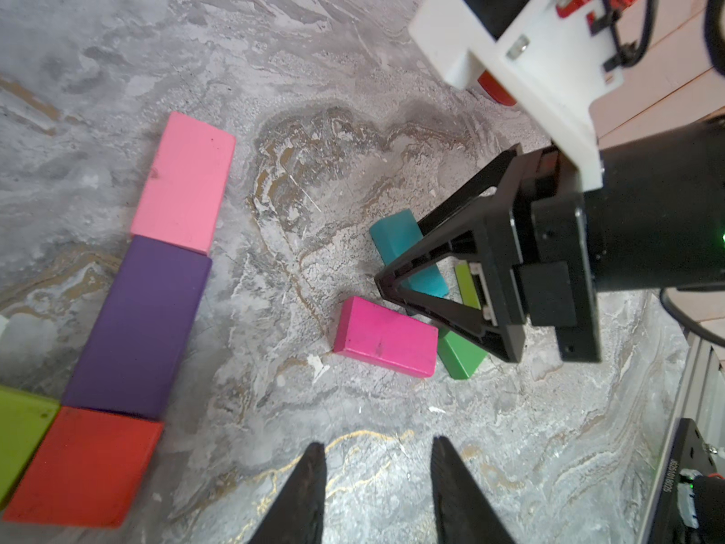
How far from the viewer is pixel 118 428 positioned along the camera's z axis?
10.7 cm

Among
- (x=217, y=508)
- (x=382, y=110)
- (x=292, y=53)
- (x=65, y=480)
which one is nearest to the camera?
(x=65, y=480)

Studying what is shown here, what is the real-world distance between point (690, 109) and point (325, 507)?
0.639 meters

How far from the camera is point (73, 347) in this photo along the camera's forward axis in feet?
0.390

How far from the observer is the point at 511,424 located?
0.211 metres

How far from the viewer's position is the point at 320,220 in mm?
183

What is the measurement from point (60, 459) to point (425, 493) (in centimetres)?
15.9

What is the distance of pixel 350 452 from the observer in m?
0.154

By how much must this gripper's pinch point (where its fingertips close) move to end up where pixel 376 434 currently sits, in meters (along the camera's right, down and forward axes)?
(0.002, 0.030, 0.069)

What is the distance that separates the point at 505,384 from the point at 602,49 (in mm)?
192

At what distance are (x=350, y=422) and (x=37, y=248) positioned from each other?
0.147m

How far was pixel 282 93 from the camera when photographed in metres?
0.194

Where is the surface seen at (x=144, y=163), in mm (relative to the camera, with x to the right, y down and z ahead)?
(-100, -47, 148)

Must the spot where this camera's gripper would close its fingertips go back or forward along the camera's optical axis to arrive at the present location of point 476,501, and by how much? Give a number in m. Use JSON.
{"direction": "back", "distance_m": 0.029}

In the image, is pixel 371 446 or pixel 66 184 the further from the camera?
pixel 371 446

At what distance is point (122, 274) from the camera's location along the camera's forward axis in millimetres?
120

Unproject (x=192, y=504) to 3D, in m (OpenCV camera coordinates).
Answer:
(-0.066, 0.085, 0.121)

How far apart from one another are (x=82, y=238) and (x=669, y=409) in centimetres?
54.5

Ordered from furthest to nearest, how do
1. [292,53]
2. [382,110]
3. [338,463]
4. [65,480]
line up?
1. [382,110]
2. [292,53]
3. [338,463]
4. [65,480]

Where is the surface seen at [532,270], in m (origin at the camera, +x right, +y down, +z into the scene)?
(0.060, 0.000, 0.104)

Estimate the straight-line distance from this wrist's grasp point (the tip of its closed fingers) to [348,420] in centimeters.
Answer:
6.8

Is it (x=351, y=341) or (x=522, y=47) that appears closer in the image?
(x=522, y=47)

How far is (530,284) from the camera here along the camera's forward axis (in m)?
0.106

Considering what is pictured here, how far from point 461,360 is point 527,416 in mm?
86

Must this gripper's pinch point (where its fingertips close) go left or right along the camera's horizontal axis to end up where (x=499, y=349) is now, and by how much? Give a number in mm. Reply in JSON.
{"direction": "right", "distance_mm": 60}

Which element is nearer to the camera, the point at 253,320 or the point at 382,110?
the point at 253,320

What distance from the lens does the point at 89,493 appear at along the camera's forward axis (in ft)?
0.327
